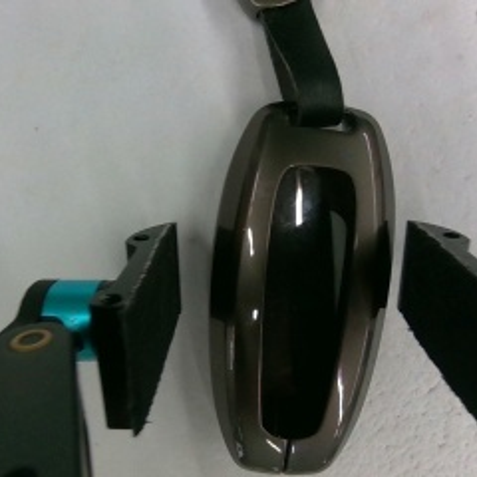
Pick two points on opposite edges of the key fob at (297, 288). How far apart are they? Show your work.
Actual span ≈ 3.7 cm
Opposite edges: (213, 282), (383, 296)
Span in the image = √((383 - 213)² + (296 - 282)²) = 171 px
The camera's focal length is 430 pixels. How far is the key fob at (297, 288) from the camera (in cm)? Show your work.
Distance = focal length · actual span / span in the image = 430 · 3.7 / 171 = 9.3 cm
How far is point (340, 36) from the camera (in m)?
0.109
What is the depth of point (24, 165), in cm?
11.0
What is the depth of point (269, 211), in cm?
9.4
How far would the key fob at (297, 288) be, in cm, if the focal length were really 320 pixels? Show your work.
Distance = focal length · actual span / span in the image = 320 · 3.7 / 171 = 6.9 cm
